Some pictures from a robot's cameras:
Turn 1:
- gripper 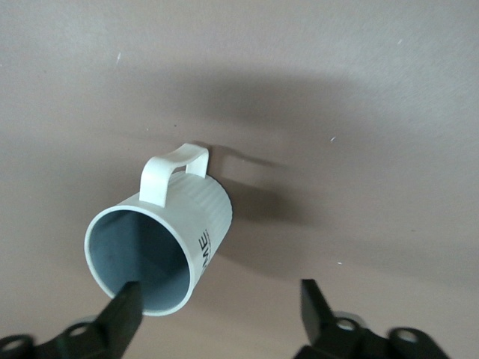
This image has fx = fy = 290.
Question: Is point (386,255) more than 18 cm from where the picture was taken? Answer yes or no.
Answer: Yes.

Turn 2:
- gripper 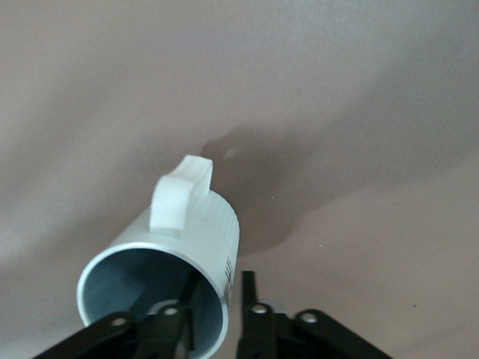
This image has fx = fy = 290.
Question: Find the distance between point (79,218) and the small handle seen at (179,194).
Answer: 14.9 cm.

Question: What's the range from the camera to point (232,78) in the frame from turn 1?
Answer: 23.1 cm.

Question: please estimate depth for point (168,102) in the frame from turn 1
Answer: 25.2 cm.

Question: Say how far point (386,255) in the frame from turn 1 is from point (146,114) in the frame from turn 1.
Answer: 24.1 cm.

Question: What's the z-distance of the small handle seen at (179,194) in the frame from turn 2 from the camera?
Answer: 14.1 cm.

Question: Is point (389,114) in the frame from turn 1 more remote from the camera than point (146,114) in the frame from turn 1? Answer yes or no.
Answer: No.

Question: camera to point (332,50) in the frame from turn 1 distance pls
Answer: 20.6 cm.

